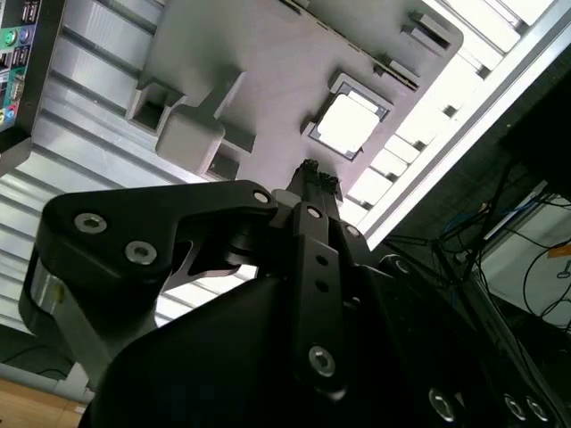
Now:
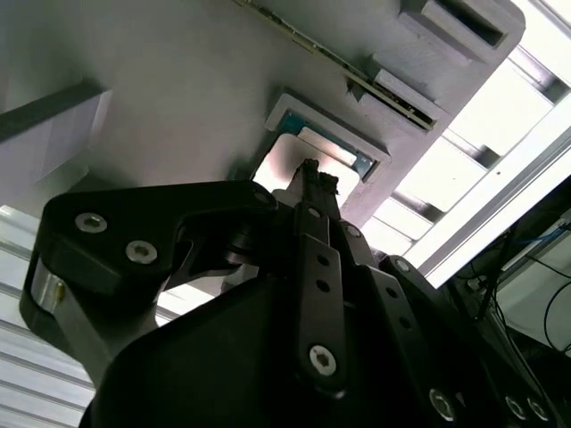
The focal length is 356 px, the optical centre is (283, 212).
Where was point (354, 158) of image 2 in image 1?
[377, 108]
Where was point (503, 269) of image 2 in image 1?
[485, 238]
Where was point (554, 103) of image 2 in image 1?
[483, 79]
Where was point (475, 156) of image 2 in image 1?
[443, 111]
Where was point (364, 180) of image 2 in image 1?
[381, 121]
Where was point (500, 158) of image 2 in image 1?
[456, 111]
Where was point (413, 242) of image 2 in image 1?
[408, 164]
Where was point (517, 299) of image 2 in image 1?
[498, 268]
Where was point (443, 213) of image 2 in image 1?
[426, 145]
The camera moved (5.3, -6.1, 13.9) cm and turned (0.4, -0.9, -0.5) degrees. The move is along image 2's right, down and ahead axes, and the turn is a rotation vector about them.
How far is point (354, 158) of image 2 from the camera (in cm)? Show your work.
Same point in image 1: (377, 108)
Lens distortion: small
Corrected for the turn = (377, 108) rotated by (-0.4, 0.9, 0.5) degrees = (384, 111)
Parallax in y = 111 − 158 = -47 px
Pixels from centre = 111 − 212 = -101 px
Depth = (focal length × move down − pixels from centre × move ahead) / parallax = (356 × (-6.1) − (-101) × 13.9) / (-47) = (-2171.6 − (-1403.9)) / (-47) = -767.7 / (-47) = 16.3 cm
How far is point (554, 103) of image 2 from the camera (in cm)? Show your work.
Same point in image 1: (483, 79)
Lens distortion: small
Corrected for the turn = (483, 79) rotated by (-0.4, 0.9, 0.5) degrees = (491, 82)
Parallax in x = 491 − 554 = -63 px
Pixels from centre = 491 − 283 = 208 px
Depth = (focal length × move right − pixels from centre × move ahead) / parallax = (356 × 5.3 − 208 × 13.9) / (-63) = (1886.8 − 2891.2) / (-63) = -1004.4 / (-63) = 15.9 cm
